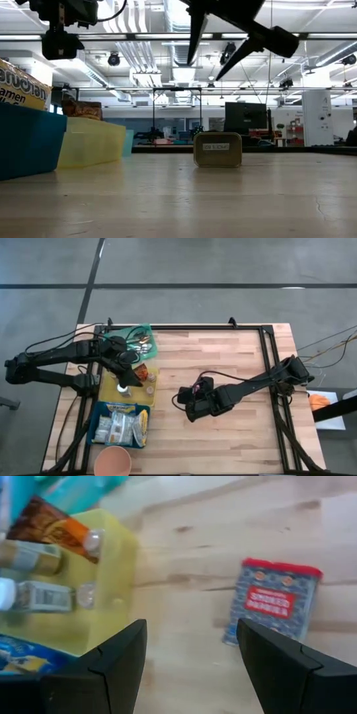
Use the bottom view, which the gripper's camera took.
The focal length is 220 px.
The brown packet located at (51, 522): how far above or below the gripper axis, as the wrist camera sees it? Give it in cm.
Shift 4.4 cm up to line up.

Please say whether the yellow bin located at (114, 575) lies to the right of the robot's hand. (yes/no)
no

how far the small tin located at (273, 602) from gripper fingers
Give it in cm.
Around 10.2 cm, I'd say.

